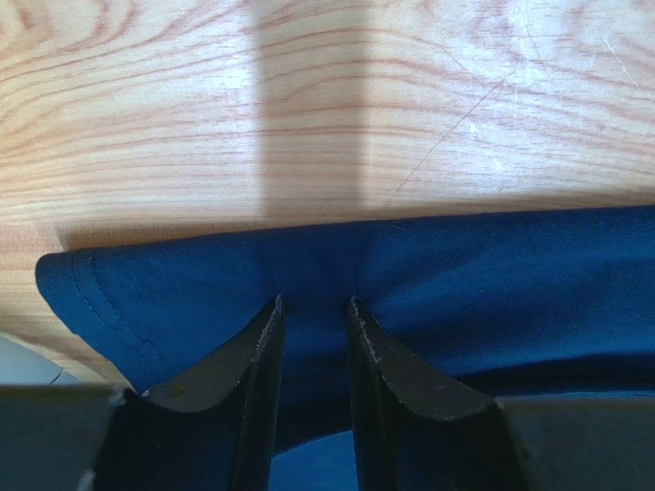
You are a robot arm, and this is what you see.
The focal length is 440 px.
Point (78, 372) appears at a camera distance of 18.7 centimeters.
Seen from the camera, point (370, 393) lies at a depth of 8.5 centimeters.
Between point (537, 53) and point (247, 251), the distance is 9.3 centimeters.
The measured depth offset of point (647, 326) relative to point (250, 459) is 6.8 centimeters.
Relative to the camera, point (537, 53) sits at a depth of 10.2 centimeters.
